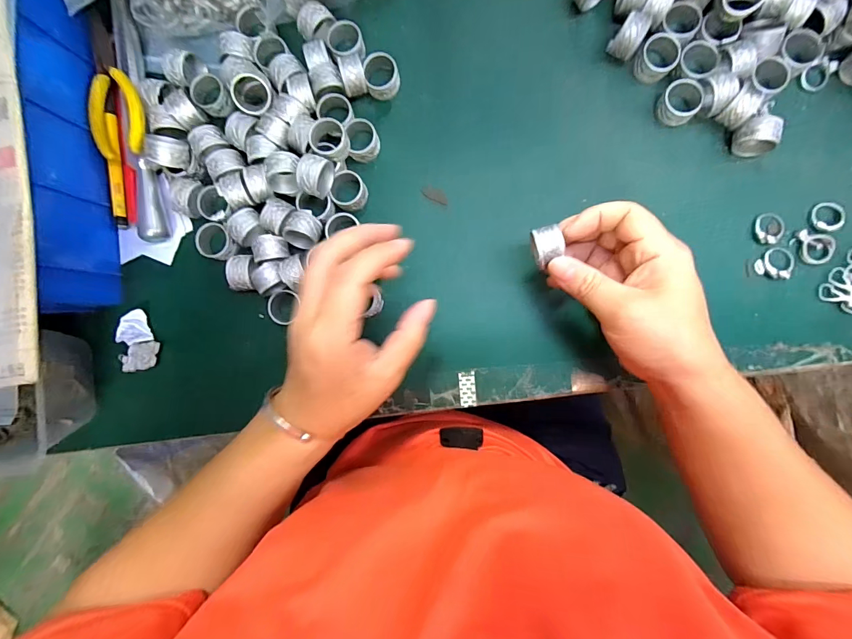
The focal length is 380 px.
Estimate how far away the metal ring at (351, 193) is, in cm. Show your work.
Opposite edges: (349, 170), (349, 211)
Physical size: about 3.3 cm
Size in the image = 211 - 170 = 41 px
Distance = focal length * physical size / size in the image = 380 * 3.3 / 41 = 30.6 cm
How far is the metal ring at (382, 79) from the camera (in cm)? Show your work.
Opposite edges: (381, 51), (381, 101)
Physical size: about 3.8 cm
Size in the image = 101 - 51 = 50 px
Distance = focal length * physical size / size in the image = 380 * 3.8 / 50 = 28.9 cm
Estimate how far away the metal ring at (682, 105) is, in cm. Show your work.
Opposite edges: (656, 103), (703, 102)
Physical size: about 3.6 cm
Size in the image = sqrt((703 - 656)^2 + (103 - 102)^2) = 47 px
Distance = focal length * physical size / size in the image = 380 * 3.6 / 47 = 29.1 cm
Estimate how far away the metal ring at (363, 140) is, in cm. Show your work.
Opposite edges: (363, 118), (363, 163)
Physical size: about 3.5 cm
Size in the image = 163 - 118 = 45 px
Distance = focal length * physical size / size in the image = 380 * 3.5 / 45 = 29.6 cm
